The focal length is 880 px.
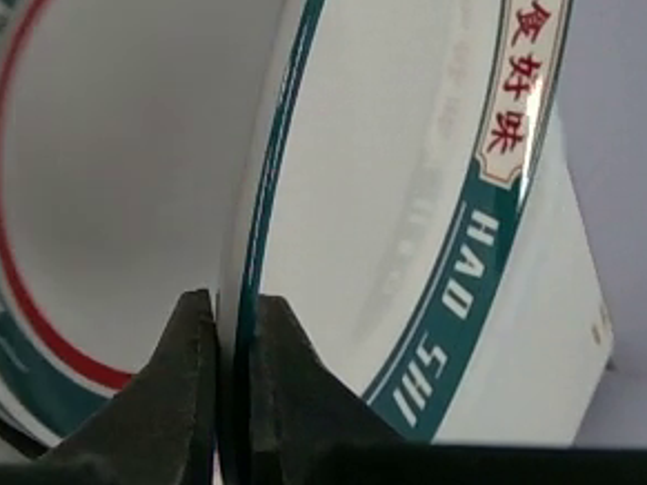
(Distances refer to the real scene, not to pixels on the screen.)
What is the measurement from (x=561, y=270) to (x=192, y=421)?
2.182 ft

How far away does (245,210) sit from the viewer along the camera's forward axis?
0.121 metres

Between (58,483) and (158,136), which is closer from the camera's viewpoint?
(58,483)

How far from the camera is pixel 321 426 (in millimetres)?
89

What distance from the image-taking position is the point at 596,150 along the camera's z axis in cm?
65.6

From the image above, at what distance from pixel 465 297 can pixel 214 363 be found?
141mm

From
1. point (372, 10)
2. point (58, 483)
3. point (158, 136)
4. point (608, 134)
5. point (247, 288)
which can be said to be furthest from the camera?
point (608, 134)

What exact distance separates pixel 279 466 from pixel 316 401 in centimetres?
2.0

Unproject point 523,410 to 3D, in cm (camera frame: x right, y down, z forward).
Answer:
(15.2, 12.8, 70.0)

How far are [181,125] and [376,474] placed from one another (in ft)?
0.848

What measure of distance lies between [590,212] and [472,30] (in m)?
0.513

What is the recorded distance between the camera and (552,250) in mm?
704

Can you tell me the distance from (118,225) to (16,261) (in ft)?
0.147

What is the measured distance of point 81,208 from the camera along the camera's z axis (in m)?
0.253

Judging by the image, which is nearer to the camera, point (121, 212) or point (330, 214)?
point (330, 214)

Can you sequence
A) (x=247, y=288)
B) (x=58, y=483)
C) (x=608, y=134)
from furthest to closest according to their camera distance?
(x=608, y=134)
(x=247, y=288)
(x=58, y=483)

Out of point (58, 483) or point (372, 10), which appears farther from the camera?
point (372, 10)

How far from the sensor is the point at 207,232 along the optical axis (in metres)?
0.304

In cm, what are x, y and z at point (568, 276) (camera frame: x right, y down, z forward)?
(19.8, 2.7, 73.9)

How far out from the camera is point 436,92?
22.7 centimetres

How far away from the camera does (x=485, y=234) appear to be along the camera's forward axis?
0.804 ft

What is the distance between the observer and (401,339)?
0.231m

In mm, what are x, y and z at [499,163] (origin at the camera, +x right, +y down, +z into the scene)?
(48, -22, 244)
